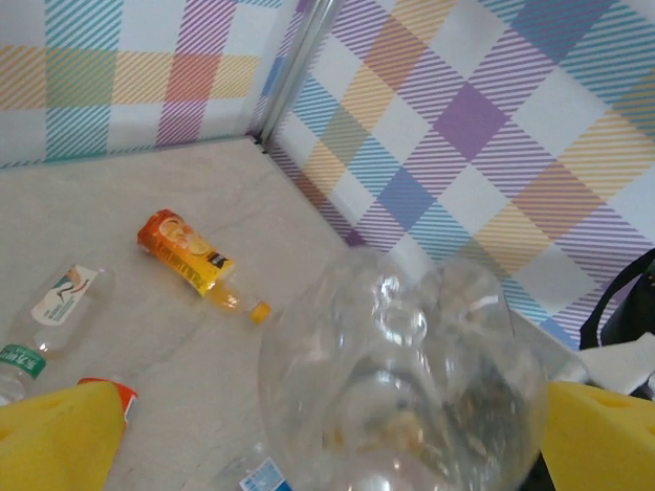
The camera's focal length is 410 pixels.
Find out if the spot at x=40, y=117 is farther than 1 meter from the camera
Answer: No
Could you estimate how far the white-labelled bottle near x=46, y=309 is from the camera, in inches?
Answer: 16 inches
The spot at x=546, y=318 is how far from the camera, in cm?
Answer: 66 centimeters
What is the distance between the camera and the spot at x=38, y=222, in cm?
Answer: 52 centimeters
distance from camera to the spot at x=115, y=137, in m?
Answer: 0.66 meters
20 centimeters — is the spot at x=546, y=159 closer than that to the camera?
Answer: No
